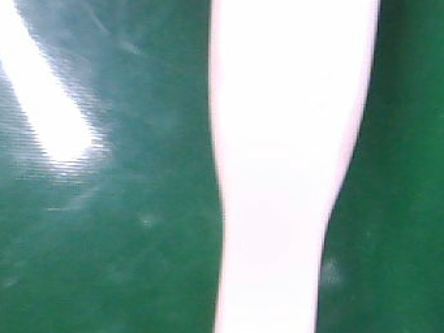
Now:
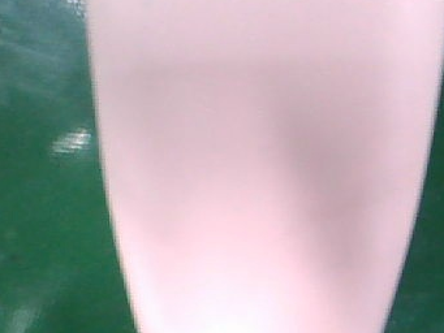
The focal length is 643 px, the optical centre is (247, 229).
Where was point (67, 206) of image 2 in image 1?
[45, 245]
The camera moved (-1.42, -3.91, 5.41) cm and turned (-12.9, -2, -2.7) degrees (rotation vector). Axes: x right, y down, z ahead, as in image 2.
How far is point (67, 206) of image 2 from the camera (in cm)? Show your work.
Same point in image 1: (45, 245)
Lens distortion: small
With the camera's turn undone = (45, 245) rotated by (12.9, 2, 2.7) degrees = (68, 90)
Shift in y = 90 - 206 = -116 px
Pixels from centre = 90 - 229 = -139 px
Depth = (focal length × move down - pixels from centre × move ahead) / shift = (643 × (-3.91) - (-139) × 5.41) / (-116) = (-2514.13 - (-751.99)) / (-116) = -1762.14 / (-116) = 15.2 cm
